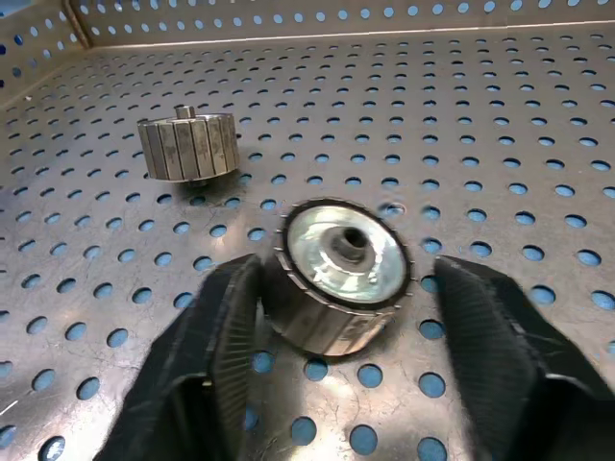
distance camera the spot at pixel [233, 404]
Measure in centimeters. -> 7.0
Verify: the spot at pixel [126, 326] has smaller depth from the camera than the spot at pixel [97, 423]. -> No.
Measure the spot at pixel [97, 423] to the spot at pixel [341, 321], straight line. Measure in centimeters. -> 7.0
What distance is the spot at pixel [126, 193] from the camera at in centimeters? -> 16.6
What's the camera depth reading for the spot at pixel [29, 80] in centimeters? -> 25.6
